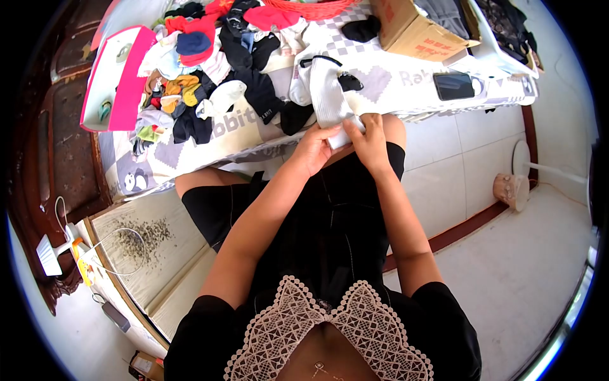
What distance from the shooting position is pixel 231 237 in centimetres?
32.4

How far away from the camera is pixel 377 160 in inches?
13.23

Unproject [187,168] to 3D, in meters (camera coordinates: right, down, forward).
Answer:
(-0.340, -0.057, 0.489)

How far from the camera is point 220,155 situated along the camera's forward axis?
1.599 feet

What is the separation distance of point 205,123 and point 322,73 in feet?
0.998

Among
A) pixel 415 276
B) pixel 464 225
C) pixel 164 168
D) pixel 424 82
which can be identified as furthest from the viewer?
pixel 464 225

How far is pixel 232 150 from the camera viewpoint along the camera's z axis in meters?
0.482

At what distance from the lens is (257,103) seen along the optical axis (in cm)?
42.4

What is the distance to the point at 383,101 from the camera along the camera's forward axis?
0.423m

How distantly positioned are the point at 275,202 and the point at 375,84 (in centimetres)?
36.6

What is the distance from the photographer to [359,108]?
43.1 cm

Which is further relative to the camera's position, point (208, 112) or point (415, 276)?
point (208, 112)

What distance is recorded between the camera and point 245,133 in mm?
458

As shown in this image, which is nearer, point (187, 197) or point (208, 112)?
point (208, 112)

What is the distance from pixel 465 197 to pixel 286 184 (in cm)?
119.1

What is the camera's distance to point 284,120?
0.437 metres

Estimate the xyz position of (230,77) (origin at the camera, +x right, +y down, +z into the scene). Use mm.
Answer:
(-178, -262, 386)

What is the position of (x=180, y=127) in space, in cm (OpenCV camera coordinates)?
(-32.7, -15.8, 42.0)

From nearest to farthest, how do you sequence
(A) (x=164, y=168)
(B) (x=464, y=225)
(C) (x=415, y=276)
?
1. (C) (x=415, y=276)
2. (A) (x=164, y=168)
3. (B) (x=464, y=225)

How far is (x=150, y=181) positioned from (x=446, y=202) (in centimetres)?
140.6

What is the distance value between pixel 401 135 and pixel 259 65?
15.84 inches

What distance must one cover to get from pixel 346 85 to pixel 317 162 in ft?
0.623

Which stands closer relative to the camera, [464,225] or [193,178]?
[193,178]
